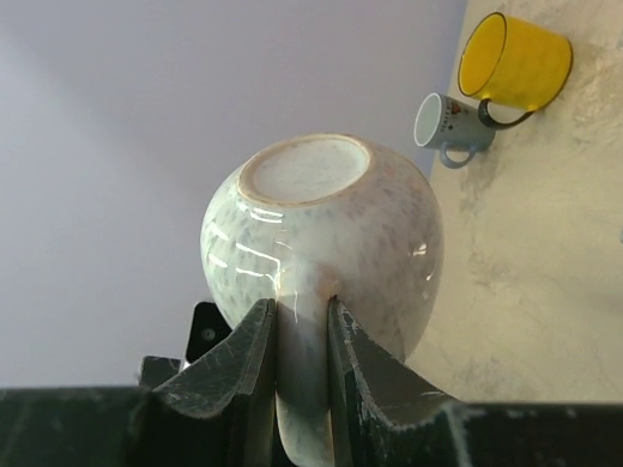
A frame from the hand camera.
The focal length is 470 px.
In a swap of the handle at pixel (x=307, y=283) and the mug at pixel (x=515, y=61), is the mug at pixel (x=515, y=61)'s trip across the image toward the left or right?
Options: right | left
left
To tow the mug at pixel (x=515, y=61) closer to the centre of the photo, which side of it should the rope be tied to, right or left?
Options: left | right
left
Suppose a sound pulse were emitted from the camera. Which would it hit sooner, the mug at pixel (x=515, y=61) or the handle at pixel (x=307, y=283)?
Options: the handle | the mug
the handle
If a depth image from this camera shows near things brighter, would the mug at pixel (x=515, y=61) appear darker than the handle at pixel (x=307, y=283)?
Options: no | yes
yes
